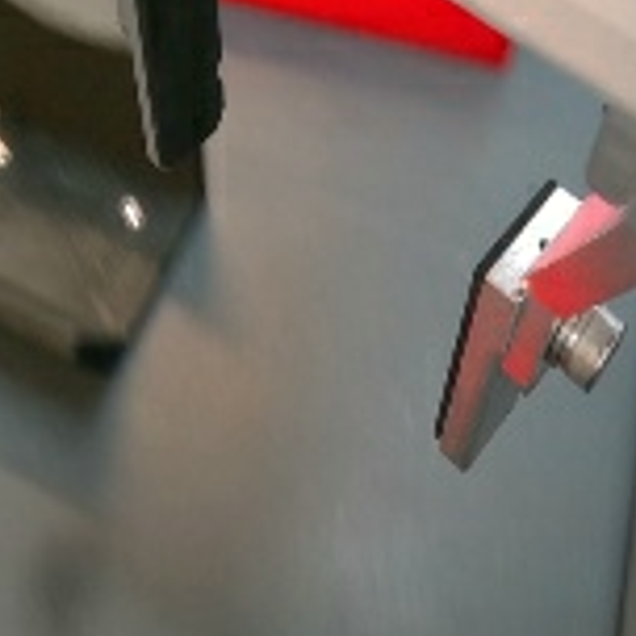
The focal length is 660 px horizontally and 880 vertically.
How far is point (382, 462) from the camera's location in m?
0.257

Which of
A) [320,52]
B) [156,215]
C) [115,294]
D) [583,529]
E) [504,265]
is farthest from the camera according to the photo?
[320,52]

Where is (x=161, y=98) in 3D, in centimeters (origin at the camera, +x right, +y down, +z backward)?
(-4.0, -4.1, -16.6)

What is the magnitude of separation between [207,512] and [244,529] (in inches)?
0.60

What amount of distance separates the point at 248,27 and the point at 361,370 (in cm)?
19.3

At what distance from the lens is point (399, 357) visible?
28.2 centimetres

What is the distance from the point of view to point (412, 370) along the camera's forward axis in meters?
0.279

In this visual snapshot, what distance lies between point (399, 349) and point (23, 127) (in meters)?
0.205

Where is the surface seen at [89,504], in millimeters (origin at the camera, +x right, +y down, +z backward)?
(-86, 53, -238)

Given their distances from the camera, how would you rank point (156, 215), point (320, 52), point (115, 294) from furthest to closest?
point (320, 52), point (156, 215), point (115, 294)

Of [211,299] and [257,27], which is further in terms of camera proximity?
[257,27]

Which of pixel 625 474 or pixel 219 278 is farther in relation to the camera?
pixel 219 278

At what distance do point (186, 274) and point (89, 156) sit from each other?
0.235 ft

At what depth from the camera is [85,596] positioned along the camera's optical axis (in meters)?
0.221

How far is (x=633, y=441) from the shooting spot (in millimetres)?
271

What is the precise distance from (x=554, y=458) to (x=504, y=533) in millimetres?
35

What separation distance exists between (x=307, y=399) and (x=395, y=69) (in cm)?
17.8

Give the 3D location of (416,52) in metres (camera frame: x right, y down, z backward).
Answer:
(0.056, -0.115, -0.390)

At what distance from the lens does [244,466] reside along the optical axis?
0.823 ft

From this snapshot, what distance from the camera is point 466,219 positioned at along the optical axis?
0.326 m

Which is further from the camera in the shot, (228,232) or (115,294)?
(228,232)

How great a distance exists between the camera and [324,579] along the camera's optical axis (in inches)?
9.11

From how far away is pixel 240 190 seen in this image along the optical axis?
1.067ft
